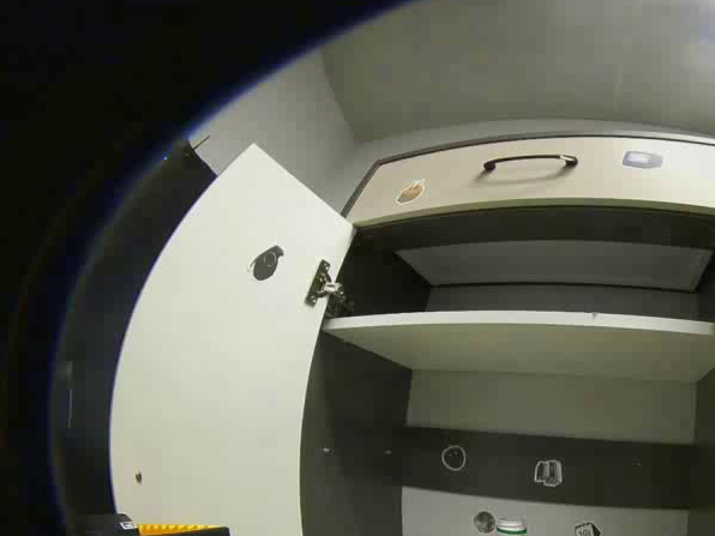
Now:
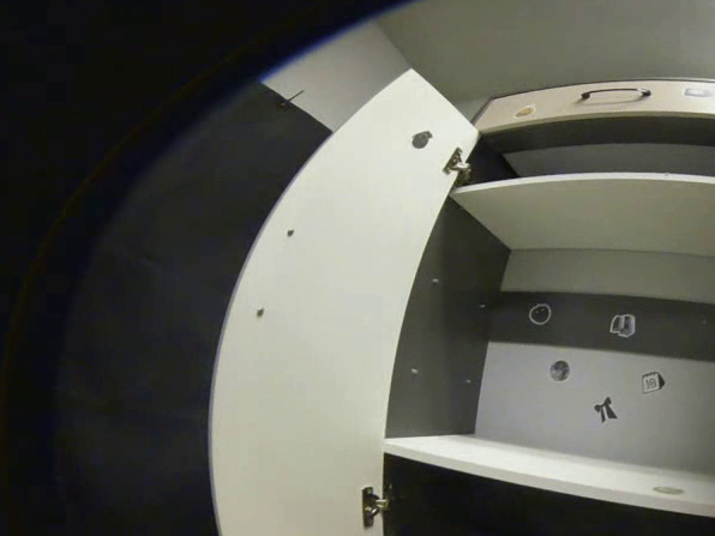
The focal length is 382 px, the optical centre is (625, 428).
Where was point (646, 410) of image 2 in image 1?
out of view
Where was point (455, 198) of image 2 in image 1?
[330, 332]
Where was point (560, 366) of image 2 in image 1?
[484, 517]
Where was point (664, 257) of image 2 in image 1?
[590, 383]
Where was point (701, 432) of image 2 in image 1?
out of view
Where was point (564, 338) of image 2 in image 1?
[484, 487]
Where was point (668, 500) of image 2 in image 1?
out of view
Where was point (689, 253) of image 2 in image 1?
[620, 378]
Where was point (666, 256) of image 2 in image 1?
[593, 382]
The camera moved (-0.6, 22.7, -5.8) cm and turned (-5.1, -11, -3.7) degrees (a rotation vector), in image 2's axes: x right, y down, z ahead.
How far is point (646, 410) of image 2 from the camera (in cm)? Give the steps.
In image 1: out of view, so can't triangulate
Depth ≈ 65.9 cm
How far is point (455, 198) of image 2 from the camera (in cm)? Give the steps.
In image 1: (330, 332)
Lens distortion: too large to triangulate
Depth ≈ 46.6 cm
